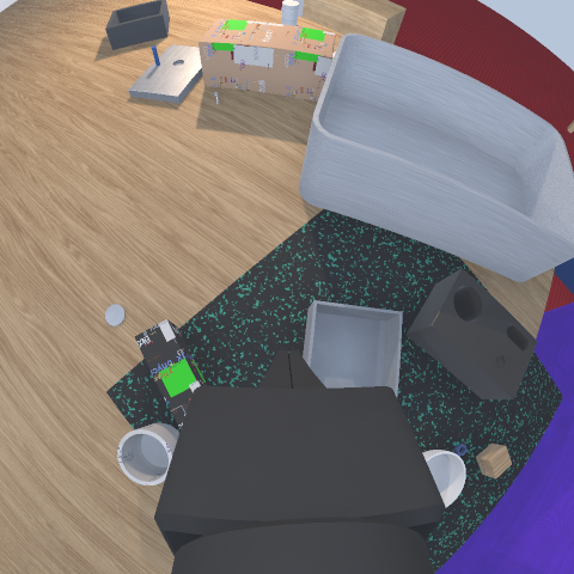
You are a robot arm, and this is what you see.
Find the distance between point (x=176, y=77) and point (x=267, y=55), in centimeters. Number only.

15

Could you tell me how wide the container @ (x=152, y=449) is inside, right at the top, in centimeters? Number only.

4

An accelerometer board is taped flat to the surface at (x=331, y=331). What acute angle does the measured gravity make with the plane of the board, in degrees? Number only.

90

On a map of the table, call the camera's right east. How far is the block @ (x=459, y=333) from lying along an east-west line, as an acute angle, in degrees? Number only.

38

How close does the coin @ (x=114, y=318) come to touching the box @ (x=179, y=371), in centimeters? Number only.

4

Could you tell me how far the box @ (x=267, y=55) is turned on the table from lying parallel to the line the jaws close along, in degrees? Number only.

10

